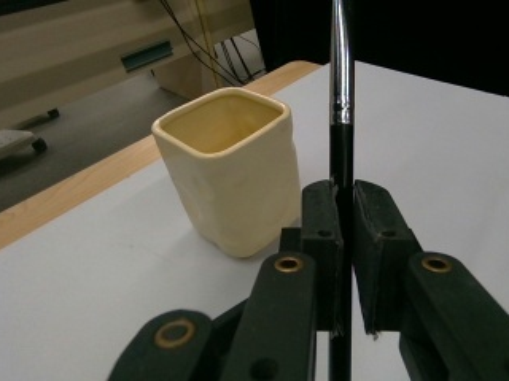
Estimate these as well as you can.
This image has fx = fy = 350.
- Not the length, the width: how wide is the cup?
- Roughly 9.6 cm
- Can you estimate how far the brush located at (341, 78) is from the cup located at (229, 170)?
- Roughly 14.5 cm
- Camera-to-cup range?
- Roughly 22.1 cm
